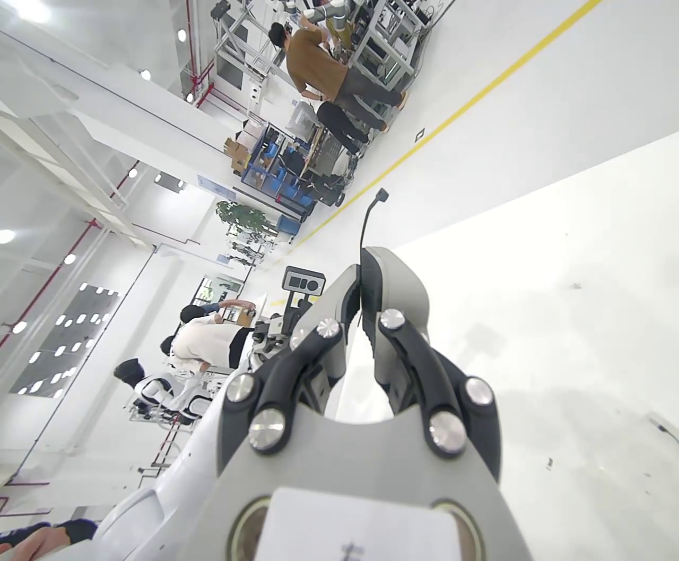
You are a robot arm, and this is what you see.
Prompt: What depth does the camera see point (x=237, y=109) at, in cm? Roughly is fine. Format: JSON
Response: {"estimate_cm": 625}

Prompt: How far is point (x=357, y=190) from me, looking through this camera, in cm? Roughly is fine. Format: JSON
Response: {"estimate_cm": 334}

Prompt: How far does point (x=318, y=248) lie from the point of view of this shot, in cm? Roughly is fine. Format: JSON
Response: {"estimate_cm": 378}

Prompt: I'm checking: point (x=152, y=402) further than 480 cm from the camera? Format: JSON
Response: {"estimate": false}

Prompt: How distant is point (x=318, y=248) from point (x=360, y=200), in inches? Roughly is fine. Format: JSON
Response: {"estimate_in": 45}

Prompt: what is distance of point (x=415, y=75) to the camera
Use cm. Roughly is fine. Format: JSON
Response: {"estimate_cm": 319}

